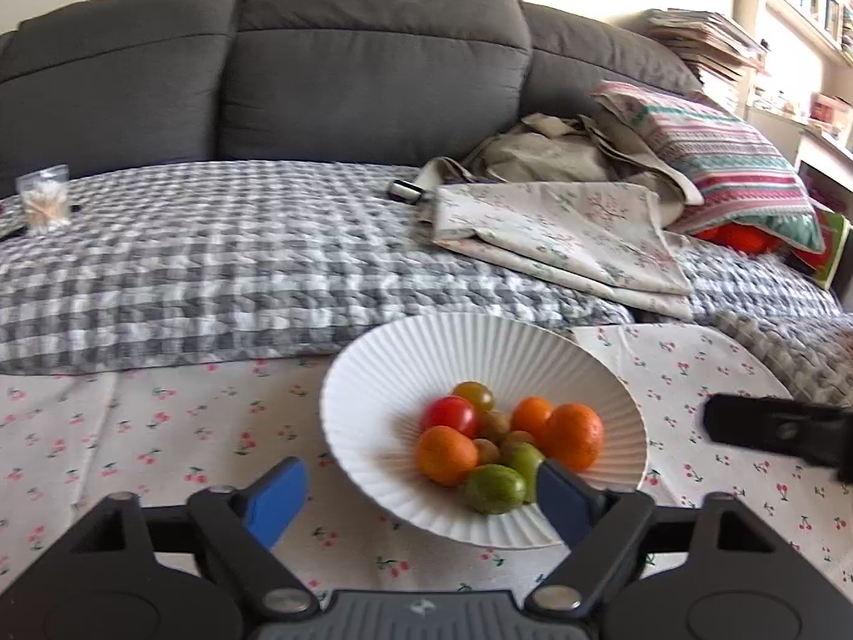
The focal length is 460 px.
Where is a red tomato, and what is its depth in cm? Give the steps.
Position in the image: (451, 414)
Endpoints: (424, 411), (478, 418)
Apparent size = sqrt((478 - 424)^2 + (418 - 411)^2) = 54 px
Physical size ≈ 3.5 cm
Depth = focal length * physical size / apparent size = 460 * 3.5 / 54 = 29.8 cm
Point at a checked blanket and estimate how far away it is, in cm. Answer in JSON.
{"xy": [212, 263], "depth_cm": 37.1}
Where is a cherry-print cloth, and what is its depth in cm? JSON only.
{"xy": [119, 435], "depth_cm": 27.9}
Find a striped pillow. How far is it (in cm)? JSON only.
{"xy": [722, 158], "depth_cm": 55.4}
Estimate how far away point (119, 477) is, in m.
0.25
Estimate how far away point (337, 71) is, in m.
0.71
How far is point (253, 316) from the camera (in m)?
0.36
